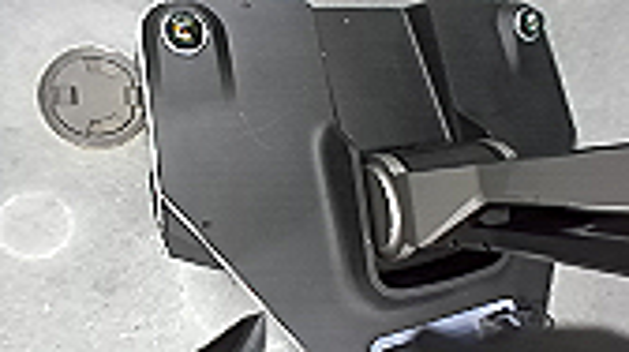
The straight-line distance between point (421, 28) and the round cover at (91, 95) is 59.3 centimetres.
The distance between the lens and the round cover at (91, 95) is 62.5 centimetres.
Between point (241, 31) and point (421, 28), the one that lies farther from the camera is point (421, 28).
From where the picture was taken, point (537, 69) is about 55.8 centimetres away.
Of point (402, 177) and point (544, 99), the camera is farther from point (544, 99).
